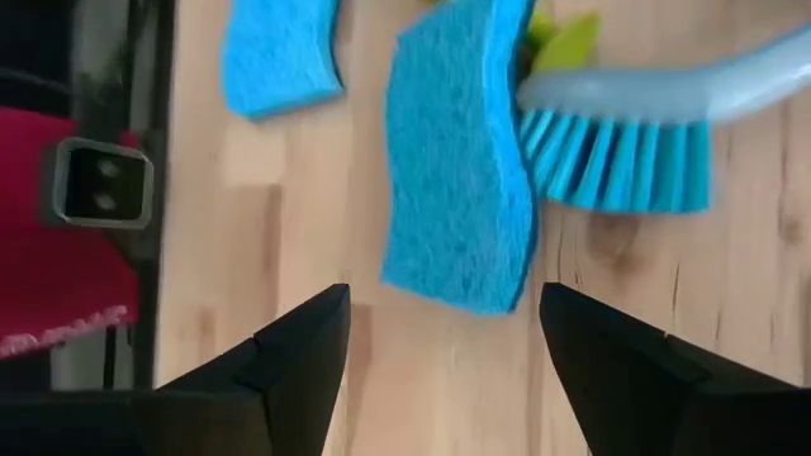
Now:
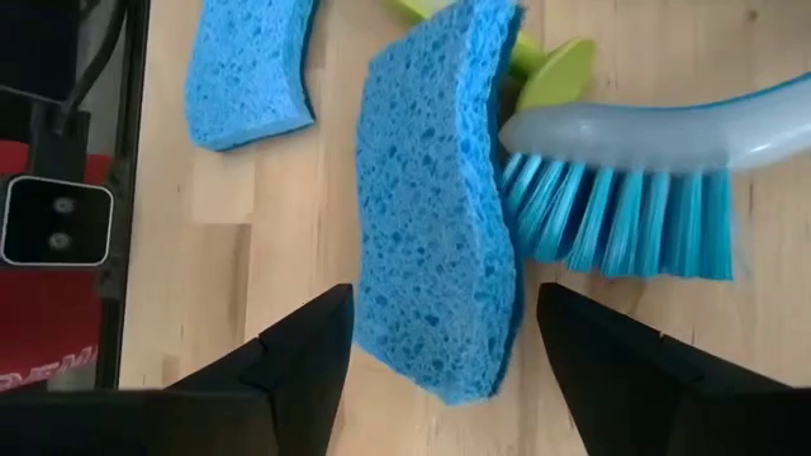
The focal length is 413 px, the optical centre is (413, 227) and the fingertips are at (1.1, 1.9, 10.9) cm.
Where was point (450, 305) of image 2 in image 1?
[477, 234]
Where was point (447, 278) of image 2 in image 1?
[475, 211]
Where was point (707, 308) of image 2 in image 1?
[691, 239]
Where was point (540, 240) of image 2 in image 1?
[552, 181]
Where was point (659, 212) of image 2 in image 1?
[650, 158]
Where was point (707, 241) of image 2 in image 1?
[690, 181]
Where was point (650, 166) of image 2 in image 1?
[644, 119]
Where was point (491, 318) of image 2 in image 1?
[512, 241]
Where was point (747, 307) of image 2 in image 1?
[723, 237]
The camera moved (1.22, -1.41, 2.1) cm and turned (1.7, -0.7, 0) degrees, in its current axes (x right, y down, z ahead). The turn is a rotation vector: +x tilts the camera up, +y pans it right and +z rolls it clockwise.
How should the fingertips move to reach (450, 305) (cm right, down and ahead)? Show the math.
In image 1: (477, 234)
Lens distortion: small
Corrected for the turn = (477, 234) rotated by (-1.7, 0.7, 0) degrees = (482, 246)
Parallax in y = 246 - 305 = -59 px
Pixels from centre = 246 - 227 = 19 px
Depth = (focal length * move down - pixels from centre * move ahead) / parallax = (413 * (-1.41) - 19 * 2.1) / (-59) = (-582.33 - 39.9) / (-59) = -622.23 / (-59) = 10.5 cm
Right of the camera = (x - centre x) * depth / focal length = (450 - 413) * 10.5 / 413 = 0.9 cm
Down from the camera = (y - centre y) * depth / focal length = (305 - 227) * 10.5 / 413 = 2.0 cm
From the fingertips = (right, down, depth) - fingertips = (0.9, 2.0, 10.5) - (1.1, 1.9, 10.9) = (-0.2, 0.1, -0.4) cm
Between the fingers? yes
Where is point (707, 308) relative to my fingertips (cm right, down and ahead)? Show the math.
In image 1: (691, 239)
Lens distortion: small
Corrected for the turn = (691, 239) rotated by (-1.7, 0.7, 0) degrees = (699, 251)
Parallax in y = 251 - 308 = -57 px
Pixels from centre = 251 - 227 = 24 px
Depth = (focal length * move down - pixels from centre * move ahead) / parallax = (413 * (-1.41) - 24 * 2.1) / (-57) = (-582.33 - 50.4) / (-57) = -632.73 / (-57) = 11.1 cm
Right of the camera = (x - centre x) * depth / focal length = (707 - 413) * 11.1 / 413 = 7.9 cm
Down from the camera = (y - centre y) * depth / focal length = (308 - 227) * 11.1 / 413 = 2.2 cm
From the fingertips = (right, down, depth) - fingertips = (7.9, 2.2, 11.1) - (1.1, 1.9, 10.9) = (6.8, 0.3, 0.2) cm
Between the fingers? no
